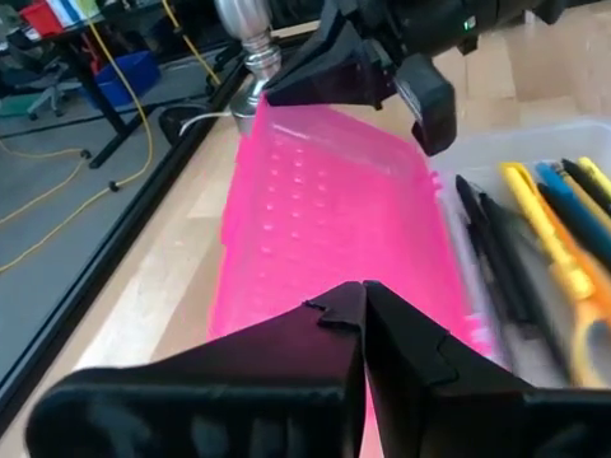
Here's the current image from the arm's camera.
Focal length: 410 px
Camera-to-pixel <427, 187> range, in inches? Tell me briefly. About 11.7 inches.
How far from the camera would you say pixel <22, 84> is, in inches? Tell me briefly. Estimated at 165.0 inches.
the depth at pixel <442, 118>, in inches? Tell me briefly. Around 8.9 inches.
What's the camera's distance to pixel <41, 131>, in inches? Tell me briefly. Maybe 145.4 inches.
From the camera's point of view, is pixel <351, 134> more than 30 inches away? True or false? false
